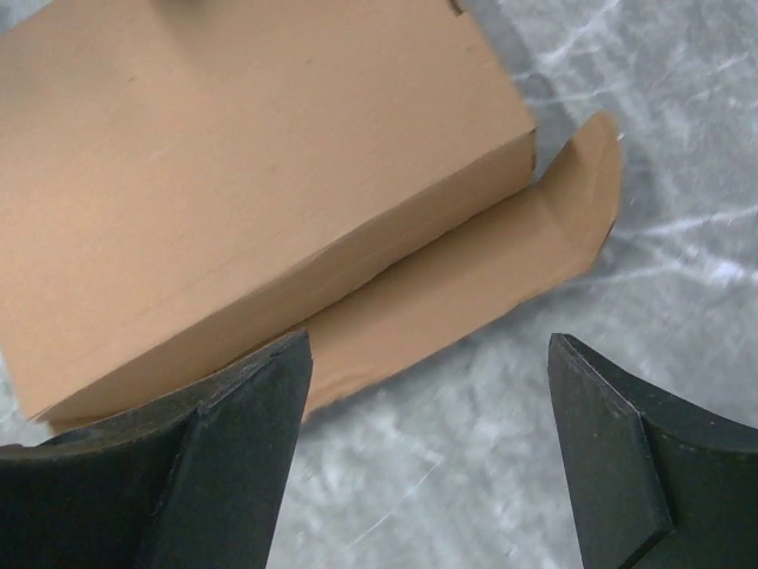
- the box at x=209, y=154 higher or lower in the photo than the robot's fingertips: higher
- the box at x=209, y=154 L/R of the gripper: left
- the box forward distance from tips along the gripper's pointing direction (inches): 4.2
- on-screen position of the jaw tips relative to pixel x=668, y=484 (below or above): above
